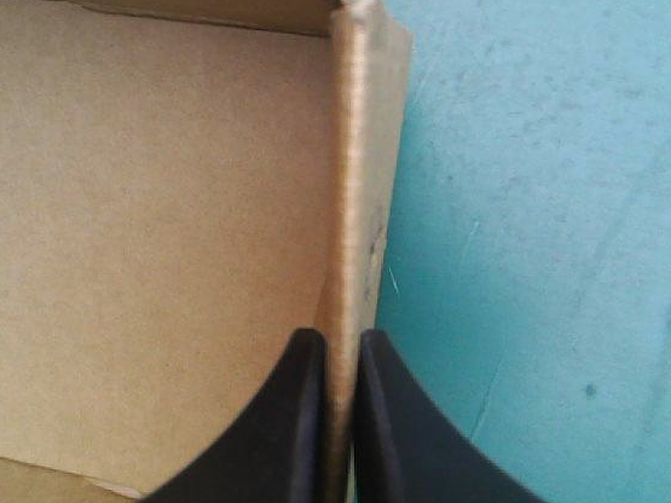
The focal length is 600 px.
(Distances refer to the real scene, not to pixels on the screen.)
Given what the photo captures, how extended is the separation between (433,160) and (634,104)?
0.07m

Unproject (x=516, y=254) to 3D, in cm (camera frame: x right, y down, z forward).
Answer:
(6.2, 0.1, 20.7)

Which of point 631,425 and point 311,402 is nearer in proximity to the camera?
point 311,402

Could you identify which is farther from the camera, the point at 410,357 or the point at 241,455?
the point at 410,357

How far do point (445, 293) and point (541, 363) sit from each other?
0.130 feet

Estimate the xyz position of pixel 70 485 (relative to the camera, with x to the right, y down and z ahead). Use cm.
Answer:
(-9.8, 8.6, 22.8)

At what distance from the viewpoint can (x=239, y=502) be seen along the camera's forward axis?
66 millimetres

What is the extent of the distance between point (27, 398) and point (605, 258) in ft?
0.71

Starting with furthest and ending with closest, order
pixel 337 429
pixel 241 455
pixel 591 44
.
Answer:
pixel 591 44 → pixel 337 429 → pixel 241 455

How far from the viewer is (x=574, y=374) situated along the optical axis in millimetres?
207

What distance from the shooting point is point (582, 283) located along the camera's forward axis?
204 mm

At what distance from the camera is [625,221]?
201 mm

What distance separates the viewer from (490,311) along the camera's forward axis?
209mm

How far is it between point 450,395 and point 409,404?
0.13 meters

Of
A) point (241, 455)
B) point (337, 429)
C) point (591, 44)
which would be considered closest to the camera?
point (241, 455)

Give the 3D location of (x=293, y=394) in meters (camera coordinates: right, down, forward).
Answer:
(-0.006, 0.022, 0.093)

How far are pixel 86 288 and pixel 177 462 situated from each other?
72 millimetres

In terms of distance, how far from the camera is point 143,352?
0.22 meters

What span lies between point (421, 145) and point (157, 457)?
14.8 centimetres

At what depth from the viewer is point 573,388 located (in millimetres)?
207

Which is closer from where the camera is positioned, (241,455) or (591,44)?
(241,455)

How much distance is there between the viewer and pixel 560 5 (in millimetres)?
198

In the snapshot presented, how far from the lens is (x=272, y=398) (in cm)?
9.2
